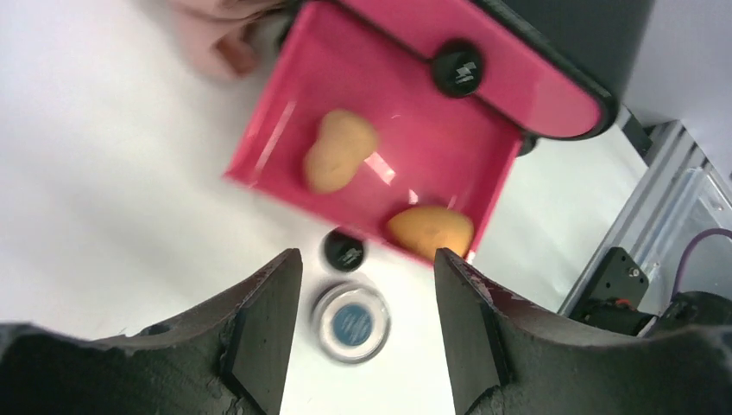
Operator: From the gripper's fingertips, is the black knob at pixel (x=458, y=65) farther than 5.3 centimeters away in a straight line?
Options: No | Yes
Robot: Yes
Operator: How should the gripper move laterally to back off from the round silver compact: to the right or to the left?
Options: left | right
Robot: right
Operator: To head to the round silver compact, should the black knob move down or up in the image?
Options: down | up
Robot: down
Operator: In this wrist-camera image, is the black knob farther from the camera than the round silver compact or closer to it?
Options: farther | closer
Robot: closer
